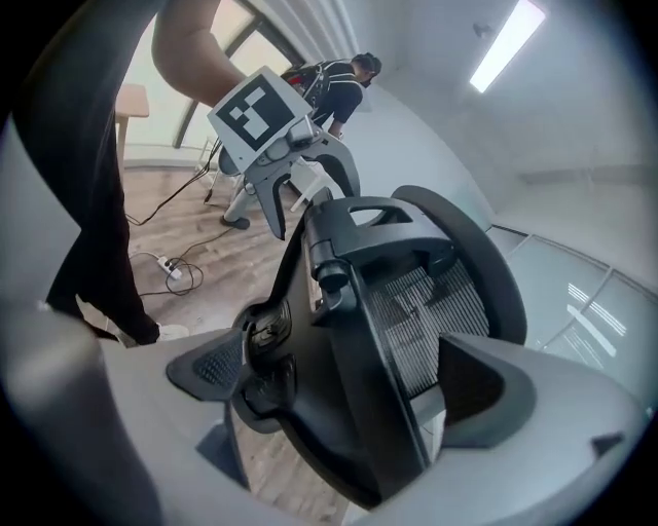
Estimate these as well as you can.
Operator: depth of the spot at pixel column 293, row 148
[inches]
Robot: Looks like 5.7 in.
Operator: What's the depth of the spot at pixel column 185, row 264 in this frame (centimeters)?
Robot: About 82.2 cm from the camera.
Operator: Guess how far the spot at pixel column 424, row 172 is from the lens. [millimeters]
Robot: 1889 mm, roughly.
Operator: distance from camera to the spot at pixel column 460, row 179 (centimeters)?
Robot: I'd say 170.6 cm.
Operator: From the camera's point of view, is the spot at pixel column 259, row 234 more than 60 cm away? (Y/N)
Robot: Y
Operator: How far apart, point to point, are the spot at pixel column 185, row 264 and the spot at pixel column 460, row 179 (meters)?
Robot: They're about 3.220 m apart.
